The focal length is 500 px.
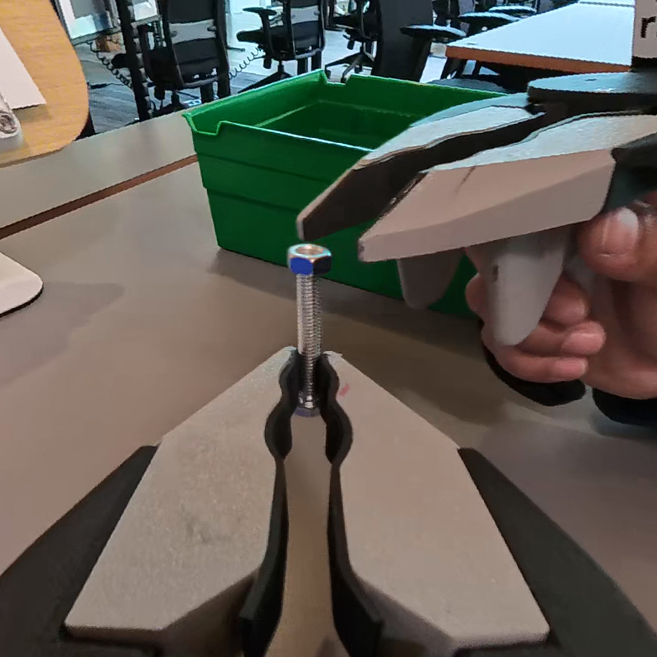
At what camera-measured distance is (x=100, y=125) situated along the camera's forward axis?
3.629 metres

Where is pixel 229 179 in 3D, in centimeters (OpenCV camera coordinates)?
(-7.4, -10.6, 38.7)

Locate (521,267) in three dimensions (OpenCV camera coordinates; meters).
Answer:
(0.055, -0.016, 0.147)

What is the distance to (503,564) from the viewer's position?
6.9cm

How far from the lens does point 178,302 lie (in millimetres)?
362

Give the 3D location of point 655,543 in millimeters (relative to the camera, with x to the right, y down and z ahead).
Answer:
(147, 98, 216)

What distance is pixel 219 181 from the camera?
393 millimetres

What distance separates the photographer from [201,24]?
298.2 centimetres

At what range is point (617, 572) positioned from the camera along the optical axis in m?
0.203

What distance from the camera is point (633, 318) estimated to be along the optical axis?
20.9cm

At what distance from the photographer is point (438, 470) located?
0.088m

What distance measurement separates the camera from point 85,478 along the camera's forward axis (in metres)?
0.228
